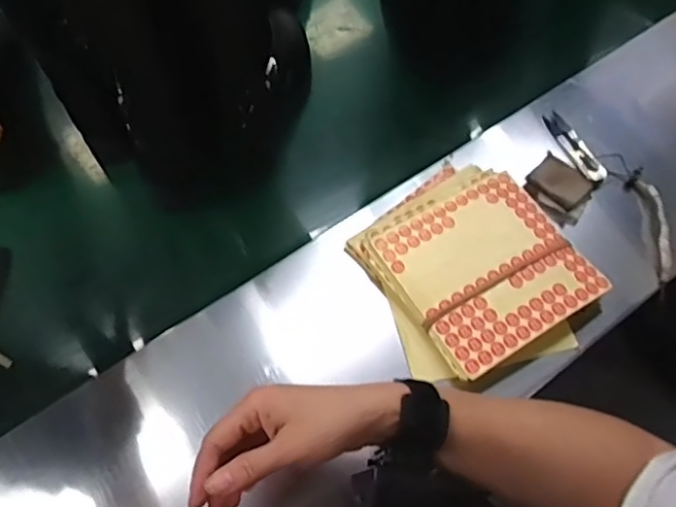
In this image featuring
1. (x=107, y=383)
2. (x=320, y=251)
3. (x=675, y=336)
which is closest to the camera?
(x=107, y=383)

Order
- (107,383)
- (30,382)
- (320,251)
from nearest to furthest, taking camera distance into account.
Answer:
(107,383) < (30,382) < (320,251)

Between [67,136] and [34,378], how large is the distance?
32.1 centimetres

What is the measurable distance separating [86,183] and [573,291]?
1.873 ft

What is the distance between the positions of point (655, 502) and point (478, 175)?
362 mm

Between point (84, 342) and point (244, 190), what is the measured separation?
1.105 feet

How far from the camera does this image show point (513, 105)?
2.860 ft

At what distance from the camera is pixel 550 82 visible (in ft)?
2.91

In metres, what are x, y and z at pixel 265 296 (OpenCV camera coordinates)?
(-0.114, 0.068, 0.922)

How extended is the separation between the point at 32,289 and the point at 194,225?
9.83 inches

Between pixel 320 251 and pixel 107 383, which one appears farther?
pixel 320 251

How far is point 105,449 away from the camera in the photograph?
2.168 ft

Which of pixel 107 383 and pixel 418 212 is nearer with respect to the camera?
pixel 418 212

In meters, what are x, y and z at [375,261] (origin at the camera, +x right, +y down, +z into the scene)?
(0.036, 0.008, 0.565)

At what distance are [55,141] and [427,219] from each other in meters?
0.45

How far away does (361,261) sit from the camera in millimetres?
578

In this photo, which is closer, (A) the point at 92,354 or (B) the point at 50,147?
(B) the point at 50,147

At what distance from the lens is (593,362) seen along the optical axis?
1425 millimetres

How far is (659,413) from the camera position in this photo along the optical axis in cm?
138.9

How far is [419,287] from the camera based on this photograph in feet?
1.80

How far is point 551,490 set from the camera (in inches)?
16.47

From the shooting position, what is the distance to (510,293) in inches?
21.50

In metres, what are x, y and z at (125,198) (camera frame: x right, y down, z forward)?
(-0.232, -0.060, 0.635)
